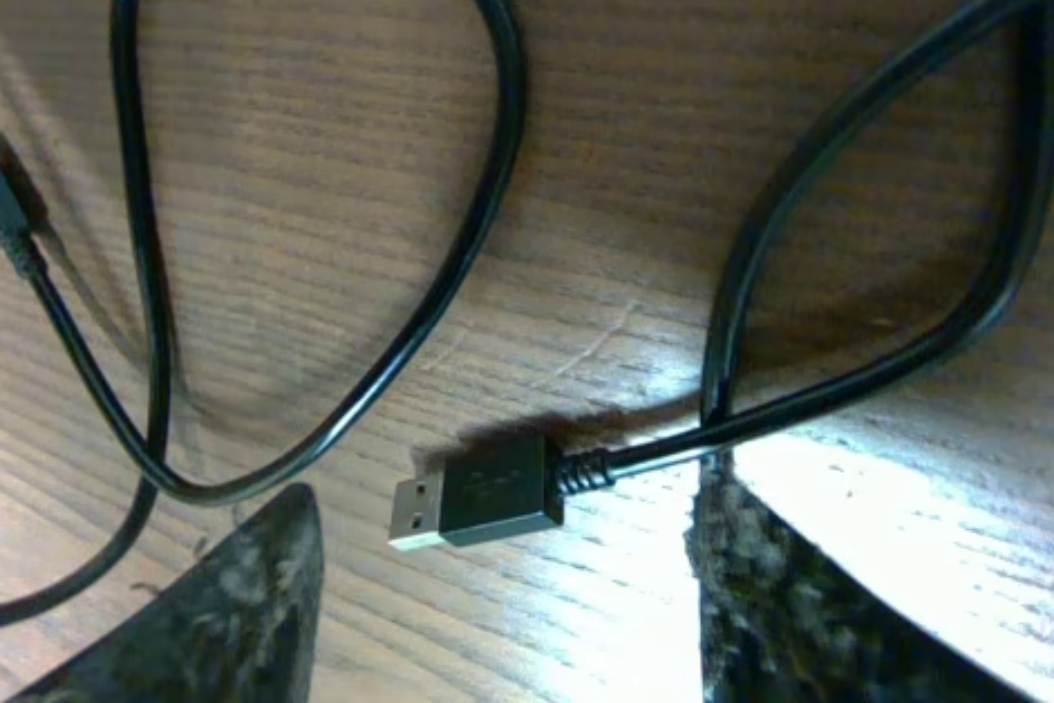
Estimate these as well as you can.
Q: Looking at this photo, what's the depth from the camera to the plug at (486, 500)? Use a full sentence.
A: The distance from the camera to the plug at (486, 500) is 12cm.
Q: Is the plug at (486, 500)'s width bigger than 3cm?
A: no
